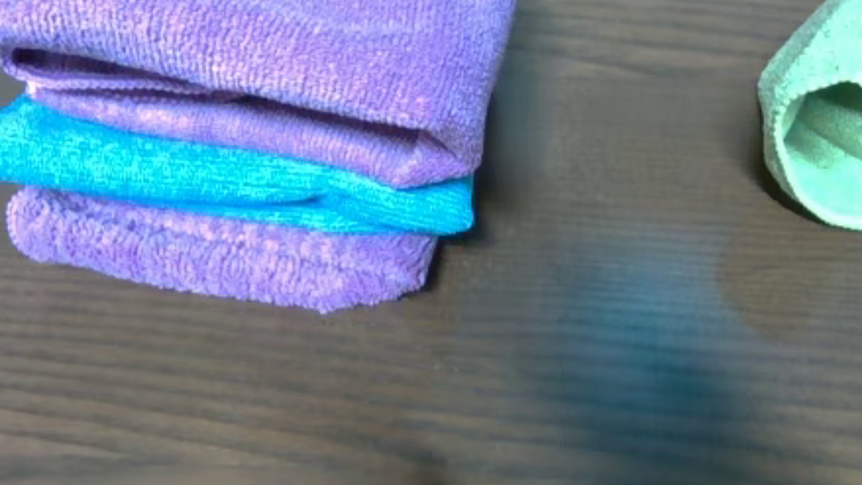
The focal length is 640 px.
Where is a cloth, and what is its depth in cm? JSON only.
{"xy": [313, 55], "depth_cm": 16.1}
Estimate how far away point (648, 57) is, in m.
0.29
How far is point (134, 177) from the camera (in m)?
0.19
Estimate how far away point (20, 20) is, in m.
0.15
